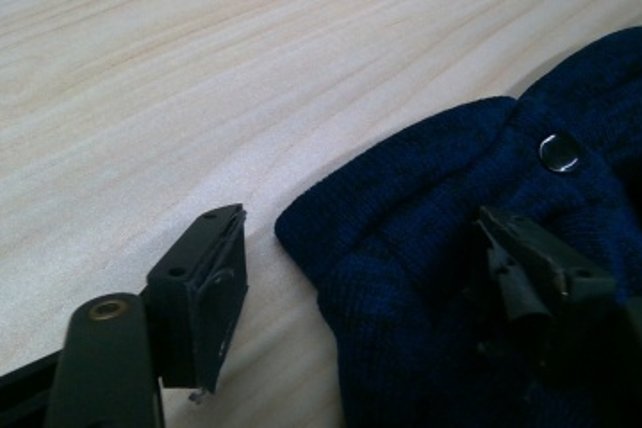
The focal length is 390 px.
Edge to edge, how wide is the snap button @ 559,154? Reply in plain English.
11 mm
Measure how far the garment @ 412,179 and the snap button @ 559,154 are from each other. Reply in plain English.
Best guess: 42 mm.
